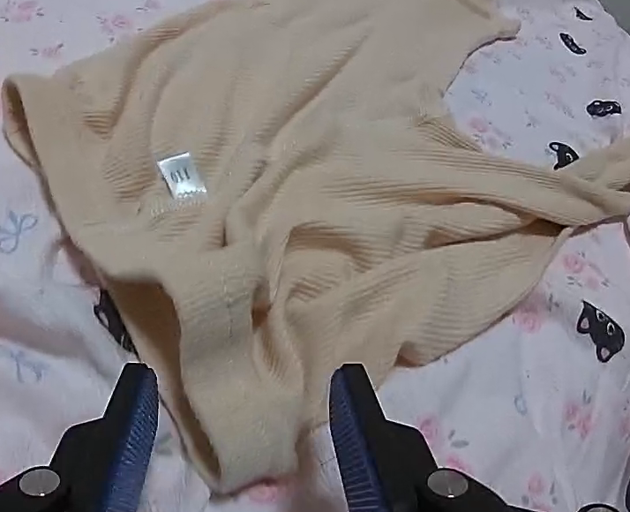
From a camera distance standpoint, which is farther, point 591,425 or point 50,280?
point 591,425

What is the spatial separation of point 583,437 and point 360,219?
137 millimetres

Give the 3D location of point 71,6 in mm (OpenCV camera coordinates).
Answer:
(-133, -141, 259)

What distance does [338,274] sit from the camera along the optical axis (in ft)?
0.599

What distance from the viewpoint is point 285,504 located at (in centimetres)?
13.8

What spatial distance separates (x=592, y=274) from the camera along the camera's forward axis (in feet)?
0.881

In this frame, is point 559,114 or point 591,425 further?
point 559,114

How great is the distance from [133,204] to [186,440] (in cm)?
8.1

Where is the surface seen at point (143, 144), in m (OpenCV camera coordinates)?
(-0.065, -0.043, 0.197)

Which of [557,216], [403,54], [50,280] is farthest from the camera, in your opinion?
[403,54]

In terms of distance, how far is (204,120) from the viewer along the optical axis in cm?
21.8

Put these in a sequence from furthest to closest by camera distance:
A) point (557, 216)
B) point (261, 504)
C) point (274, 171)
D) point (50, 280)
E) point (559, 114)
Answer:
point (559, 114), point (557, 216), point (274, 171), point (50, 280), point (261, 504)

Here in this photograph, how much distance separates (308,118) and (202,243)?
10.1 cm

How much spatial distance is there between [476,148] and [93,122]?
185 mm

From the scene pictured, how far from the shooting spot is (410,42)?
34.5cm

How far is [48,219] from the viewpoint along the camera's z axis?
6.85 inches

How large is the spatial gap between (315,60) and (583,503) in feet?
0.838

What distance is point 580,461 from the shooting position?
202 millimetres

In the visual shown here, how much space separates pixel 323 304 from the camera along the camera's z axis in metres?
0.170

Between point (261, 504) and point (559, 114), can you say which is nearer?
point (261, 504)

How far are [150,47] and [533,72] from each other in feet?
1.028

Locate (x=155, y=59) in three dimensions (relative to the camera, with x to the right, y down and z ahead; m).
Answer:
(-0.075, -0.095, 0.242)

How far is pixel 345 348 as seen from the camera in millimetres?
165
